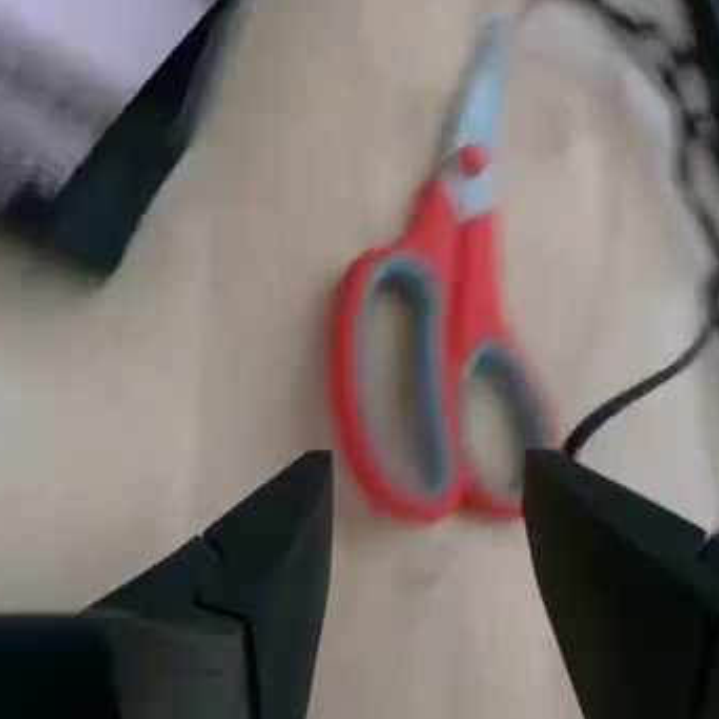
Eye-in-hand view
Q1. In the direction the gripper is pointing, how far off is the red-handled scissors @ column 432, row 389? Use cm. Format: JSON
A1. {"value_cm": 6.5}

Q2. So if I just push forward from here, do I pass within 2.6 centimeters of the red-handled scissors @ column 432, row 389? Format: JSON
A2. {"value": true}

